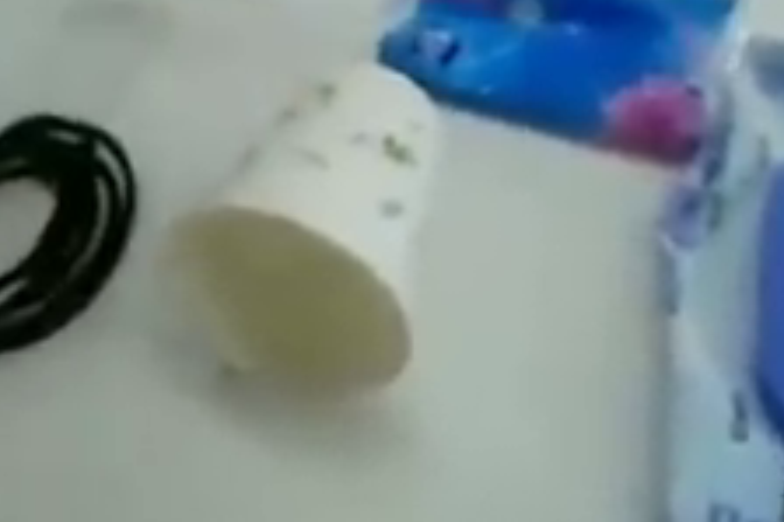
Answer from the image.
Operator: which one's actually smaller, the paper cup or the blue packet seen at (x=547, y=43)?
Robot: The paper cup
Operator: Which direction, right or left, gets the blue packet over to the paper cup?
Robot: Left
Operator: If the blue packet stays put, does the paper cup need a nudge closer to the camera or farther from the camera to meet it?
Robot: Farther
